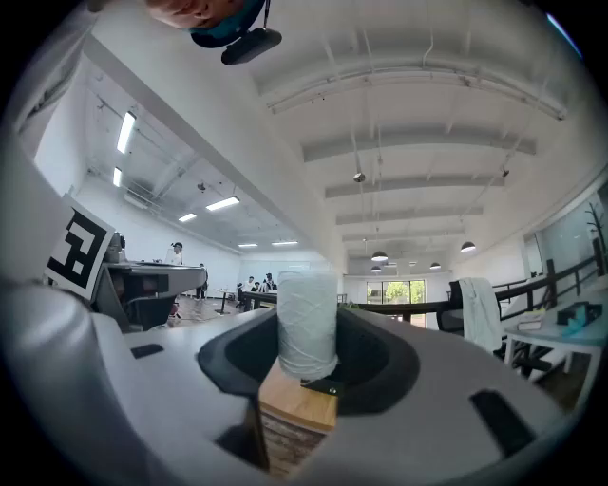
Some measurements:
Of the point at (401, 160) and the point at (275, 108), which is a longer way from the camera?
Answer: the point at (401, 160)
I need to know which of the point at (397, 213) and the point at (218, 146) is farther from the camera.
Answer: the point at (397, 213)
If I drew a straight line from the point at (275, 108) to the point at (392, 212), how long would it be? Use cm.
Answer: approximately 437 cm
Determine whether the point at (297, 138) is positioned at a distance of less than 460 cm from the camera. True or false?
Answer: true
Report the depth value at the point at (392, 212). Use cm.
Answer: approximately 433 cm
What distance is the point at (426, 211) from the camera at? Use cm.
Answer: approximately 389 cm
